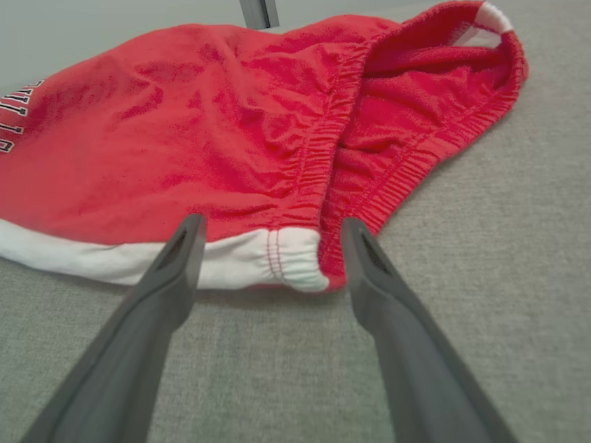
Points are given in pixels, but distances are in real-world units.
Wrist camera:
Kindly provide the distance between the point at (218, 244) and the point at (265, 326). -> 1.4 inches.
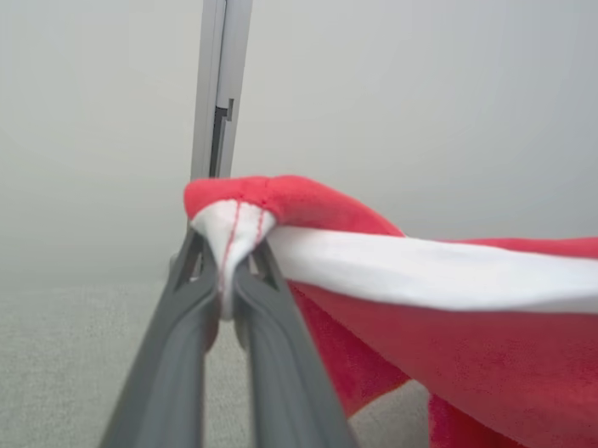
Kindly provide the distance between the point at (89, 24) and the point at (73, 400). -> 18.0 inches.
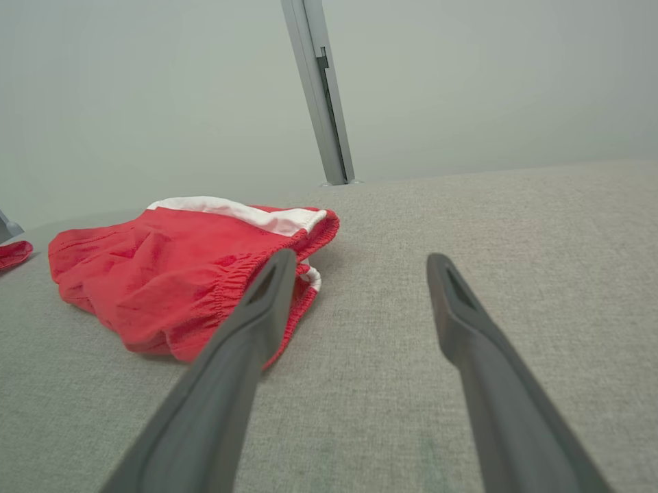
Kindly provide the distance between the point at (34, 396) and the point at (211, 73). -> 23.6 inches.
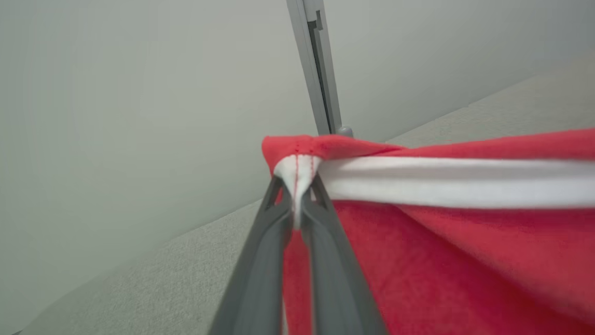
Kindly provide the distance between the point at (71, 171) and the point at (255, 191). -> 13.8 inches.
